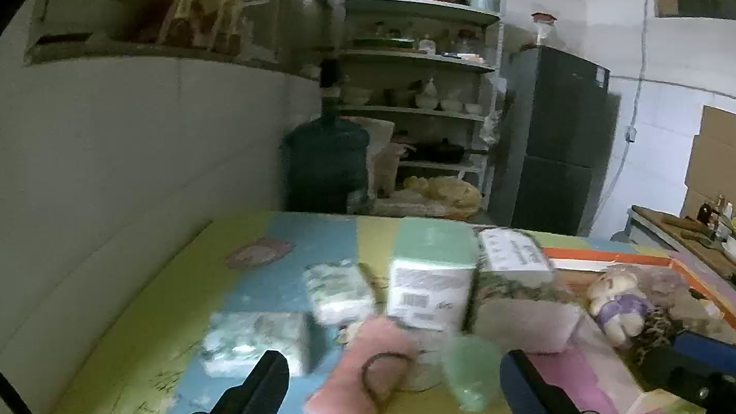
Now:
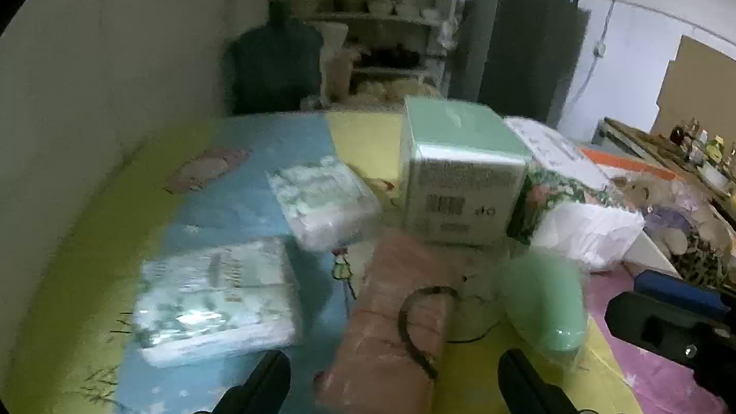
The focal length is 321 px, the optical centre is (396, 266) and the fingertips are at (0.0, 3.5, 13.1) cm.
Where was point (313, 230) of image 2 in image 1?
[325, 310]
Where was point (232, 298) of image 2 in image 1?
[266, 342]
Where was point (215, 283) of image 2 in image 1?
[257, 332]
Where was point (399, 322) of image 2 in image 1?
[362, 371]
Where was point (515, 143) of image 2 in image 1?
[469, 255]
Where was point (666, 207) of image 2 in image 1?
[629, 294]
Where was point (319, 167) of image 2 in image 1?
[338, 267]
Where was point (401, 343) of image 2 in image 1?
[361, 383]
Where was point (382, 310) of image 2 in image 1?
[353, 363]
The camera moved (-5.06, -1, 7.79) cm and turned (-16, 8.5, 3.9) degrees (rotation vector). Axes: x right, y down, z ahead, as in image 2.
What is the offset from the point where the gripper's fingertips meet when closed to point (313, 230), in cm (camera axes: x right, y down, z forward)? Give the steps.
Match in image 1: (325, 310)
Lens distortion: small
Without the rotation = (325, 310) rotated by (16, -8.5, -3.9) degrees = (273, 226)
Disparity in x = 273 - 313 = -40 px
Pixels from centre = 273 - 396 = -123 px
Depth = (focal length · move right - pixels from centre · move ahead) / disparity = (321 · (-5.06) - (-123) · 7.79) / (-40) = (-1624.26 - (-958.17)) / (-40) = -666.09 / (-40) = 16.7 cm
Right of the camera = (x - centre x) · depth / focal length = (313 - 396) · 16.7 / 321 = -4.3 cm
Down from the camera = (y - centre y) · depth / focal length = (230 - 266) · 16.7 / 321 = -1.9 cm
From the fingertips = (right, down, depth) - fingertips = (-4.3, -1.9, 16.7) - (0.0, 3.5, 13.1) = (-4.3, -5.4, 3.6) cm
Between the fingers? no
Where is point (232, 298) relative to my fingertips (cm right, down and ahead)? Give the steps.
Match in image 1: (266, 342)
Lens distortion: too large to triangulate
Estimated depth ≈ 11.4 cm
Right of the camera ≈ -6.4 cm
Down from the camera ≈ 1.3 cm
From the fingertips = (right, down, depth) - fingertips = (-6.4, 1.3, 11.4) - (0.0, 3.5, 13.1) = (-6.4, -2.2, -1.7) cm
Between the fingers? no
